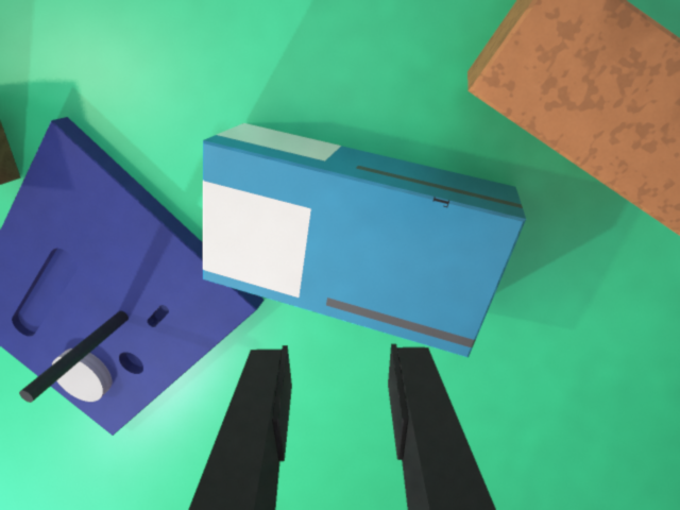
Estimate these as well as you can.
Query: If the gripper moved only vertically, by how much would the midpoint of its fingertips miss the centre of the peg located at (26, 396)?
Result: 15.6 centimetres
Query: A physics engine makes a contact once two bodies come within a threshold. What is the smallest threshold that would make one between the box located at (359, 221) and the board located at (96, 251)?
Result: 1.4 centimetres
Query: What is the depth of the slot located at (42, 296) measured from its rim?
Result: 0.4 centimetres
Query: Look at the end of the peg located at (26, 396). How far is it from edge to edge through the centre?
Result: 0.7 centimetres
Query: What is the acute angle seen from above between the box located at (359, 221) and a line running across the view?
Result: 9°
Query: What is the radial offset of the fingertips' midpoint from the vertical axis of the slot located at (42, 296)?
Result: 20.3 centimetres
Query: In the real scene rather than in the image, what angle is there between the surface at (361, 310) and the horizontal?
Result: 0°
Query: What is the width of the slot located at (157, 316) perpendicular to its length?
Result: 0.6 centimetres
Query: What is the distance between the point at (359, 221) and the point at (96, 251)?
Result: 14.5 centimetres
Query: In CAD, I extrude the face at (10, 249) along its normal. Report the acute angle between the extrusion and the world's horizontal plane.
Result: 90°
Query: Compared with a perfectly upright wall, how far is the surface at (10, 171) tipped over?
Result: 0°
